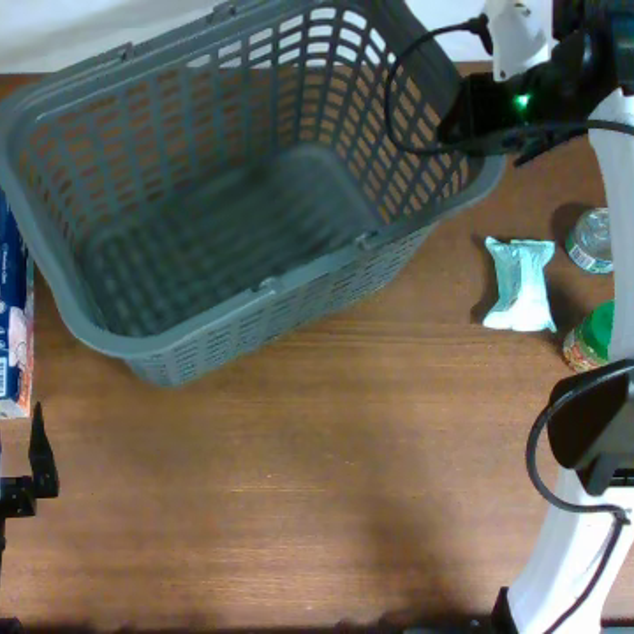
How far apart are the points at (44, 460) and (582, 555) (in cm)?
44.6
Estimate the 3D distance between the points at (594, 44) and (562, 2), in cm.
9.7
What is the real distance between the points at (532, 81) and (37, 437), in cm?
52.1
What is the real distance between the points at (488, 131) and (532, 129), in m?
0.042
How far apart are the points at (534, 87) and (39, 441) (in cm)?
52.0
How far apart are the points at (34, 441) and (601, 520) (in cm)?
46.7
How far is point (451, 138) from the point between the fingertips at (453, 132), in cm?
2.8
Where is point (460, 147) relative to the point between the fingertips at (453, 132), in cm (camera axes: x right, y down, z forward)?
-0.7, 2.4, -4.6
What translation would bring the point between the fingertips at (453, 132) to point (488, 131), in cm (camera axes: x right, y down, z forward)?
0.0, 2.2, -10.2
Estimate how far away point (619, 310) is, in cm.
52.6
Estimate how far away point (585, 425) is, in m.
0.527
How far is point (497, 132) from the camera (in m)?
0.696
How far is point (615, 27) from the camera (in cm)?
52.4
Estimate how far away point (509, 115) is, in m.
0.672
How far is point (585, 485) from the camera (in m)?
0.553
